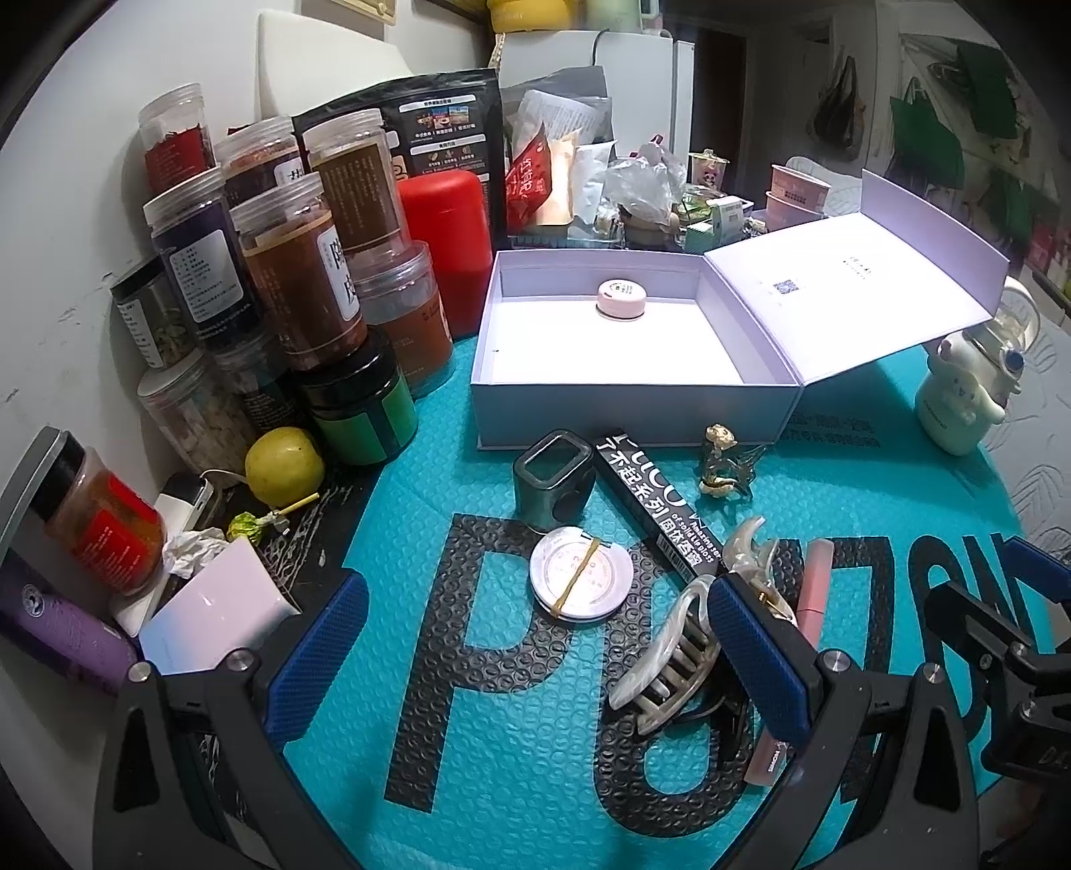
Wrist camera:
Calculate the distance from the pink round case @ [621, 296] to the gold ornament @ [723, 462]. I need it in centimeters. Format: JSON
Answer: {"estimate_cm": 22.0}
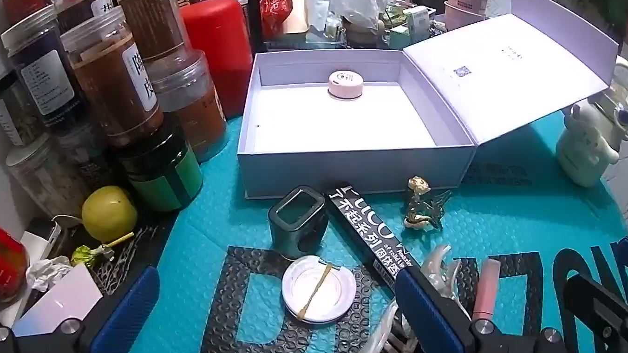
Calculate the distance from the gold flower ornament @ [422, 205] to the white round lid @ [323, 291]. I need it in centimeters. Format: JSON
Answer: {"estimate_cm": 10.8}
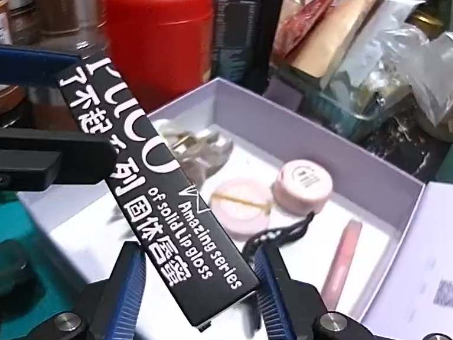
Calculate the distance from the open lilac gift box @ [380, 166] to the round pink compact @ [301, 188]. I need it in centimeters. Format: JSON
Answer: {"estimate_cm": 7.0}
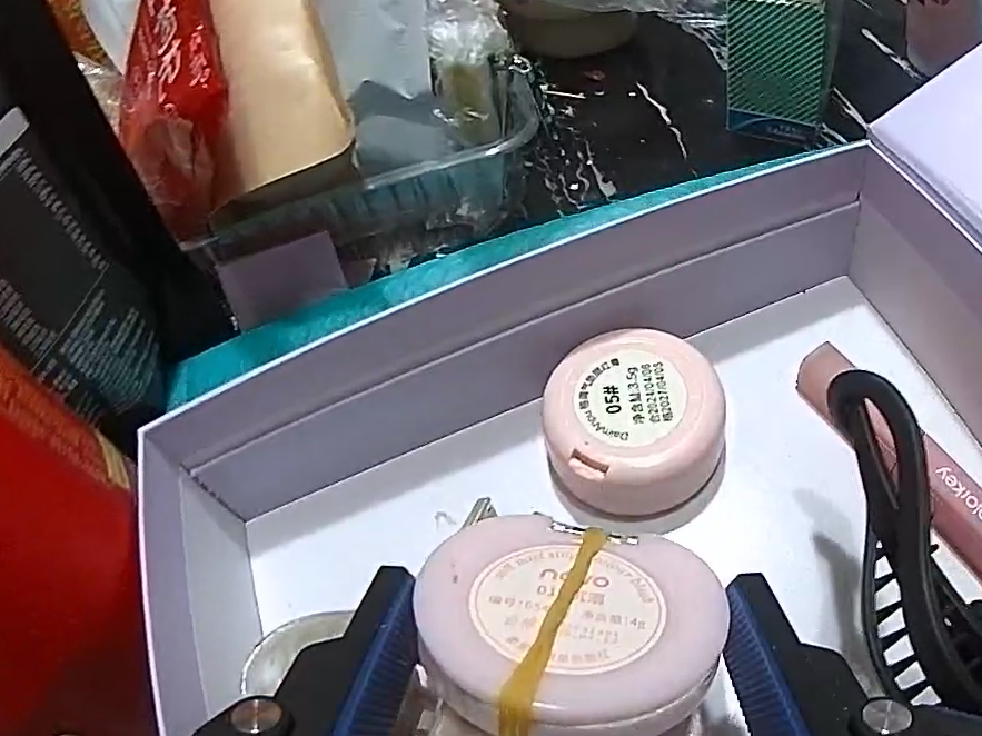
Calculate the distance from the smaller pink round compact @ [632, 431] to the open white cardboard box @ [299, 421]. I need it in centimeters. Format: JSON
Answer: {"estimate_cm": 9.0}
